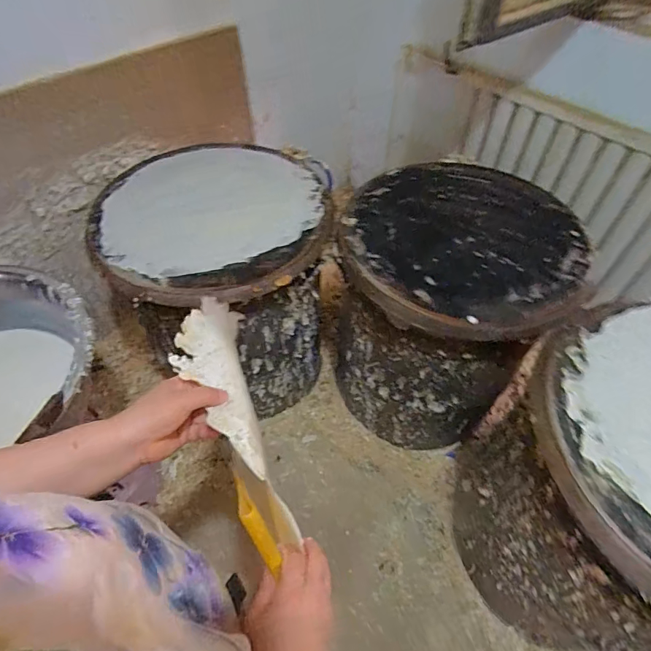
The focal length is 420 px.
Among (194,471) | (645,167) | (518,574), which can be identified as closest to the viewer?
(518,574)

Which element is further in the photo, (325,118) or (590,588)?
(325,118)

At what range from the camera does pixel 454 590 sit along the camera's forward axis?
1186 mm

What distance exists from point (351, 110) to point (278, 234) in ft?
3.346

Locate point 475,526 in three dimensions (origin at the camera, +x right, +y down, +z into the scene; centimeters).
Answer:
(35.0, 47.0, 99.2)

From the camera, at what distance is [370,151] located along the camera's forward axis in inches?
77.48

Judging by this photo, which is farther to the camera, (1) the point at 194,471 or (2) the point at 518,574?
(1) the point at 194,471

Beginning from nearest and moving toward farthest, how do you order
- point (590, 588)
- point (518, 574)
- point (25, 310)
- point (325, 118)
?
point (590, 588)
point (518, 574)
point (25, 310)
point (325, 118)

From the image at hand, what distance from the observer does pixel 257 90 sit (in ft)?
5.238

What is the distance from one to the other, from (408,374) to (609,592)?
54.3cm

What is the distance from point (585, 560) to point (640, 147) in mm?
995

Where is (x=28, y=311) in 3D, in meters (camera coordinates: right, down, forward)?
(-0.708, -0.034, 1.011)

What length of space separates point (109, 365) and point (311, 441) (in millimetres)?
820

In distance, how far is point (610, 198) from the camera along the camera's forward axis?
48.50 inches

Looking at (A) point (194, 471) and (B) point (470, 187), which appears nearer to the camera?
(B) point (470, 187)

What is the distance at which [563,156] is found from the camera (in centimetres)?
124.9

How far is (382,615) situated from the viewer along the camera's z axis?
1218 mm

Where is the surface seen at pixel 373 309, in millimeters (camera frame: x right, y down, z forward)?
(110, -36, 974)

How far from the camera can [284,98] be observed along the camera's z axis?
165.8 cm

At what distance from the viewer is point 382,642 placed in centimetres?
119.6

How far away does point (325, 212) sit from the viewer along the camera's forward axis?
3.368 ft

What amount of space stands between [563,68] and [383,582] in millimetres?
1802

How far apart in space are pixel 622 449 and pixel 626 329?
0.239m
